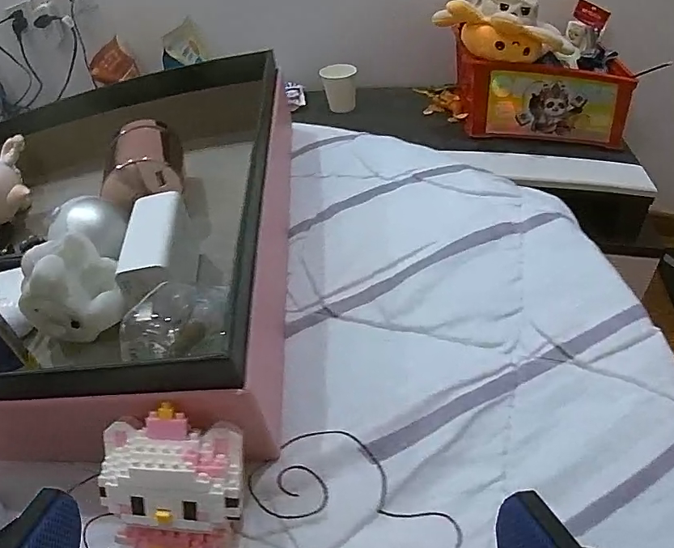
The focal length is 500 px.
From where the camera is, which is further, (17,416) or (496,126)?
(496,126)

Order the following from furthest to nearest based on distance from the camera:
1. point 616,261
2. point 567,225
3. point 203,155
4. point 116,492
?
point 616,261
point 203,155
point 567,225
point 116,492

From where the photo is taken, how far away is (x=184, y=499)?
12.3 cm

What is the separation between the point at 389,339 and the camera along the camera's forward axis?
0.193 metres

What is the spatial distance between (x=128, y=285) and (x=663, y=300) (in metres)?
1.296

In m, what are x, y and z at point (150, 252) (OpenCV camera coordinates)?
(-0.072, -0.010, 0.184)

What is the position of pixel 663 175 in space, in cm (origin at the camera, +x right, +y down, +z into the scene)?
(89.4, -30.4, 113.8)

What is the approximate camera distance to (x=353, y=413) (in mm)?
172

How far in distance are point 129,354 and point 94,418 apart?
0.024 m

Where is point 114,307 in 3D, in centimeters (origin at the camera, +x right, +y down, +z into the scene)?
(-9.0, 1.2, 18.8)

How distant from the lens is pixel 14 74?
102.0 centimetres

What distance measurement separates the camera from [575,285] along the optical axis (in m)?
0.204

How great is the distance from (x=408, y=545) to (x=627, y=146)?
0.993 metres

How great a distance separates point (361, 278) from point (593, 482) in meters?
0.127

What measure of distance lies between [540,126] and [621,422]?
2.709 feet

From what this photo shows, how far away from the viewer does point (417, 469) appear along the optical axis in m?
0.154

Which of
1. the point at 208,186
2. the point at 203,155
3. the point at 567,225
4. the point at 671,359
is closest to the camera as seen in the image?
the point at 671,359

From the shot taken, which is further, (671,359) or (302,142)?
(302,142)

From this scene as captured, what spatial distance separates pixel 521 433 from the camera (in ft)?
0.524

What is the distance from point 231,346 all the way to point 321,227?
0.127 metres

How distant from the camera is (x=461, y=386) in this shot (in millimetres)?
175

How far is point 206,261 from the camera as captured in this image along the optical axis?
235 millimetres
